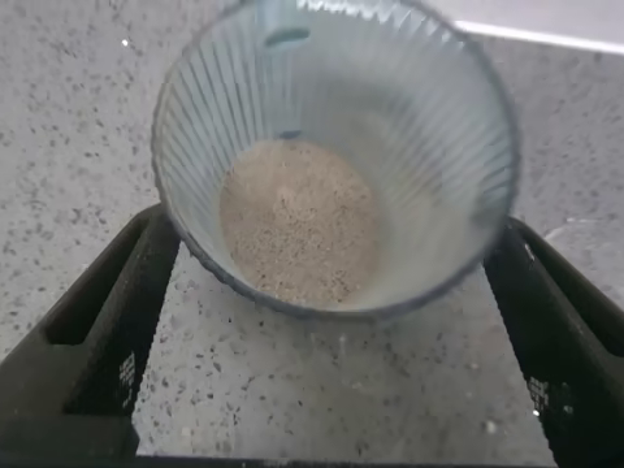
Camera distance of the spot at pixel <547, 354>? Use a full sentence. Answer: From where the picture was taken, the spot at pixel <547, 354> is about 9.0 centimetres away.
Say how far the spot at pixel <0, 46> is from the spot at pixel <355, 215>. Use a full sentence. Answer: The estimated distance from the spot at pixel <355, 215> to the spot at pixel <0, 46> is 20.7 centimetres.
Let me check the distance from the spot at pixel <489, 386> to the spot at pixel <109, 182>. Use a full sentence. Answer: The estimated distance from the spot at pixel <109, 182> to the spot at pixel <489, 386> is 20.2 centimetres.
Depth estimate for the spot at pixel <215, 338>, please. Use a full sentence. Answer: From the lens, the spot at pixel <215, 338> is about 18.8 centimetres away.
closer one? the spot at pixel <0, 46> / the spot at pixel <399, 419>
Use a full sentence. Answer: Out of the spot at pixel <0, 46> and the spot at pixel <399, 419>, closest to the camera is the spot at pixel <399, 419>.
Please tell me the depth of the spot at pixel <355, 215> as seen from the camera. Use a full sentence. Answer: The z-distance from the camera to the spot at pixel <355, 215> is 20.6 centimetres.
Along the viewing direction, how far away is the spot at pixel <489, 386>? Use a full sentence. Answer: In camera coordinates, the spot at pixel <489, 386> has a depth of 19.2 centimetres.
